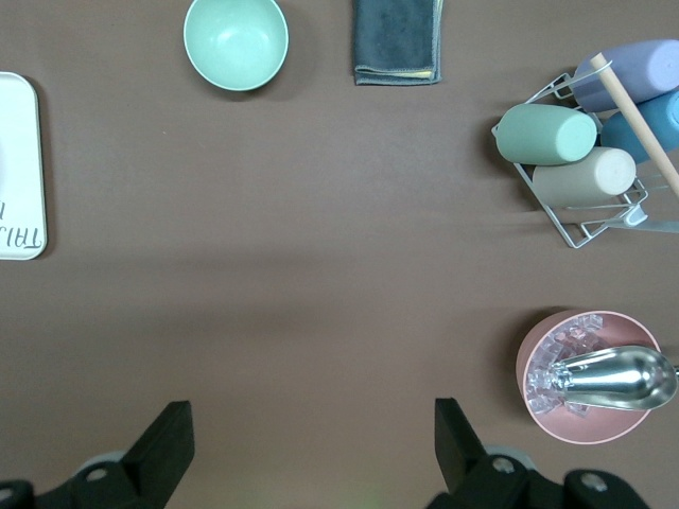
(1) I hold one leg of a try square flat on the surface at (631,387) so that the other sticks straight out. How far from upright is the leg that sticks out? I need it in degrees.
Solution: ~21°
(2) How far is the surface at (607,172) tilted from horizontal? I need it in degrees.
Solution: ~2°
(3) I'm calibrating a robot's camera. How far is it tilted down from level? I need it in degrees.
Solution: ~82°
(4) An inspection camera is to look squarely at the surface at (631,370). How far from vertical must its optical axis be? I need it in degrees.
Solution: ~29°
